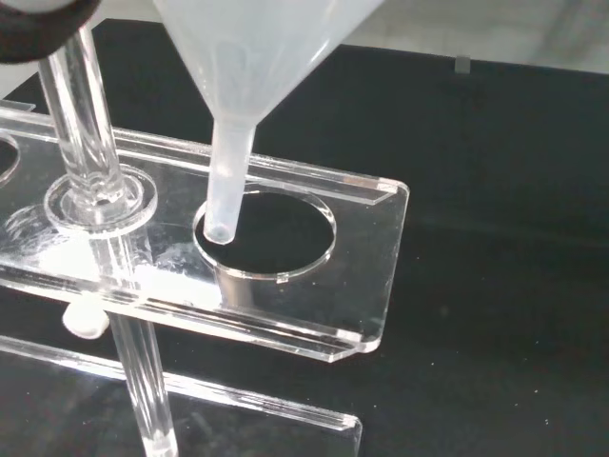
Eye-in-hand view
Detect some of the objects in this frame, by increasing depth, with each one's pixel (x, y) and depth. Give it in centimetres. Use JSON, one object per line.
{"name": "clear acrylic rack", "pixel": [332, 308], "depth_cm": 15.9}
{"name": "clear glass tube", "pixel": [70, 78], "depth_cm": 16.1}

